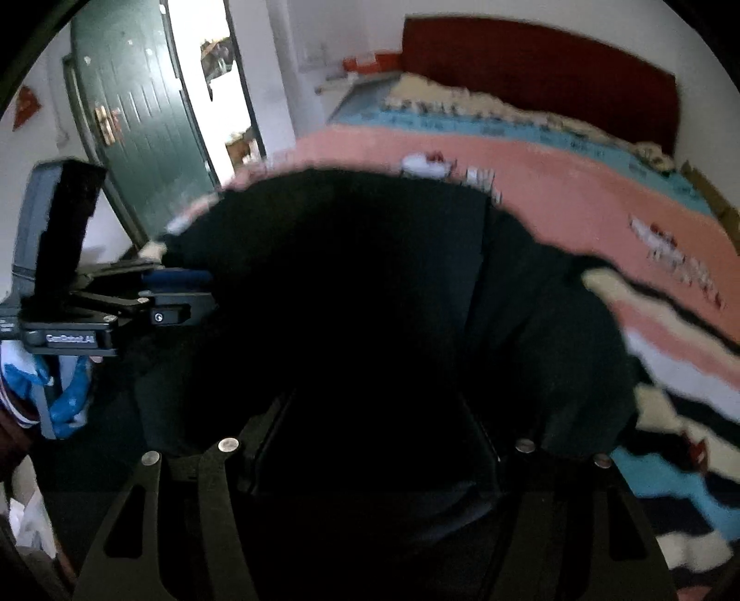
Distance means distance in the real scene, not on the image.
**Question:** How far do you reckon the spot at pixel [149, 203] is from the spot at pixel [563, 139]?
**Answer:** 213.5 cm.

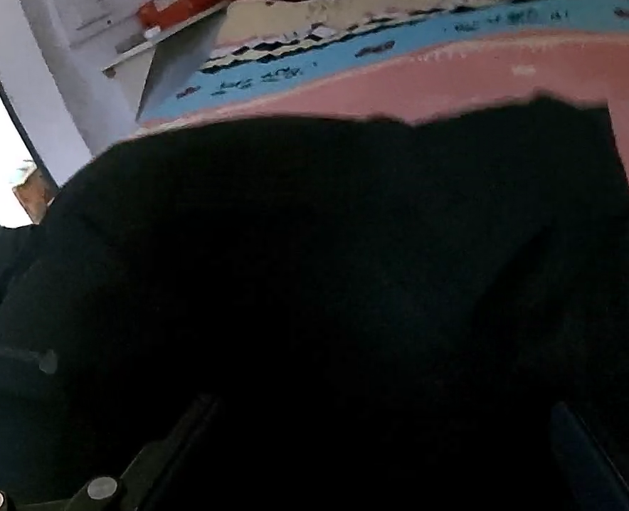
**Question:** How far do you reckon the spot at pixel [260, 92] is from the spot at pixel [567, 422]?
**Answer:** 87.3 cm.

